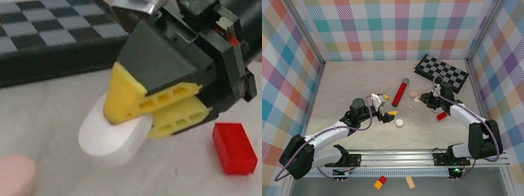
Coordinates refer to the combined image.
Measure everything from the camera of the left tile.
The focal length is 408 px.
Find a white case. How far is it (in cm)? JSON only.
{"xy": [112, 138], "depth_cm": 27.4}
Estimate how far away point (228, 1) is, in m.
0.273
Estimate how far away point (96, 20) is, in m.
0.611
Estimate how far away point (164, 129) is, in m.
0.305
